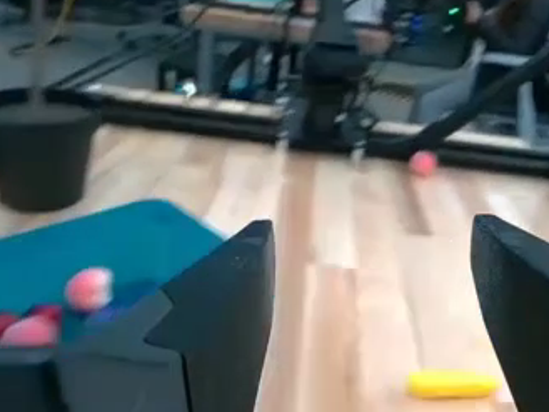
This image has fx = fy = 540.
1. Held up at the same distance, which would hide a smaller area of the wall behind it, the pink ball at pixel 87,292 or the black pot at pixel 35,135? Return JSON.
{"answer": "the pink ball"}
2. After turning the image 90 degrees counterclockwise, is the small red fruit at pixel 2,319 above or below the pink ball? Return JSON.
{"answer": "below"}
3. Which way does the pink ball travel if it's shoved outward, away from the photo's middle, left or right? Return JSON.
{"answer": "left"}
4. With the pink ball in the right hand and the black pot at pixel 35,135 in the left, each pinched across its width, which hand has the smaller gap between its fingers, left arm or right arm? Return JSON.
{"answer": "right arm"}
